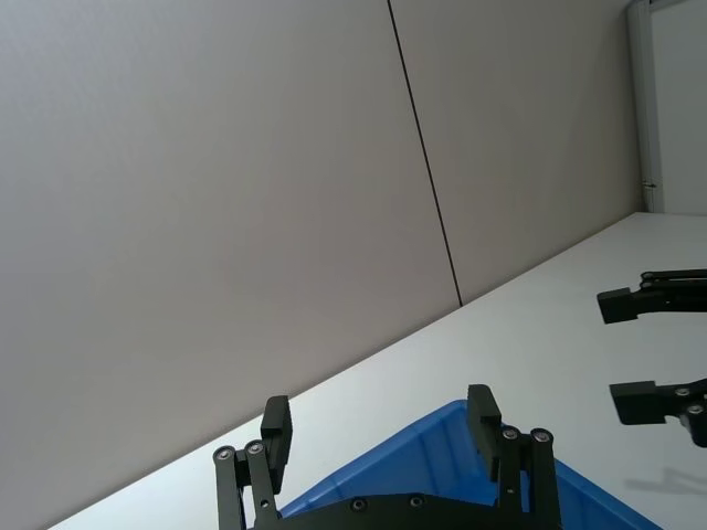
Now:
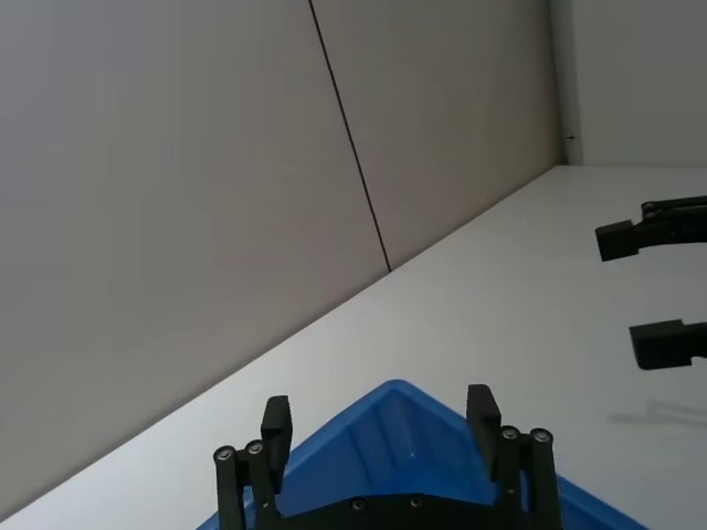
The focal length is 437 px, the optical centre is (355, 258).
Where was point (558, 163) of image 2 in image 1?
[637, 210]
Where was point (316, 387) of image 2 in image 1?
[388, 404]
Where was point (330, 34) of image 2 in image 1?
[419, 94]
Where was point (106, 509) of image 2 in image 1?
[209, 487]
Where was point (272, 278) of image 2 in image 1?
[354, 305]
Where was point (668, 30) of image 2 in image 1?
out of view
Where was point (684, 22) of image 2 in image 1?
out of view
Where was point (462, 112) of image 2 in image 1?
[538, 160]
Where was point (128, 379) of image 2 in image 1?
[230, 381]
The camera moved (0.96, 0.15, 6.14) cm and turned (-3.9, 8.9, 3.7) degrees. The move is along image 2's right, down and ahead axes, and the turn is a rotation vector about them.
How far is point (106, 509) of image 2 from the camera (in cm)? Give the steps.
Match in image 1: (209, 487)
Lens distortion: small
With the camera's turn undone = (209, 487) rotated by (3.9, -8.9, -3.7) degrees = (151, 475)
Disparity in x = 151 − 106 = 45 px
Pixels from centre = 151 − 355 = -204 px
Depth = (focal length × move right − pixels from centre × move ahead) ÷ disparity = (437 × 0.96 − (-204) × 6.14) ÷ 45 = (419.52 − (-1252.56)) ÷ 45 = 1672.08 ÷ 45 = 37.2 cm
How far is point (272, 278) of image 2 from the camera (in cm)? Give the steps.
Match in image 1: (354, 305)
Lens distortion: small
With the camera's turn undone = (354, 305) rotated by (3.9, -8.9, -3.7) degrees = (288, 278)
Disparity in x = 288 − 272 = 16 px
Pixels from centre = 288 − 355 = -67 px
Depth = (focal length × move right − pixels from centre × move ahead) ÷ disparity = (437 × 0.96 − (-67) × 6.14) ÷ 16 = (419.52 − (-411.38)) ÷ 16 = 830.9 ÷ 16 = 51.9 cm
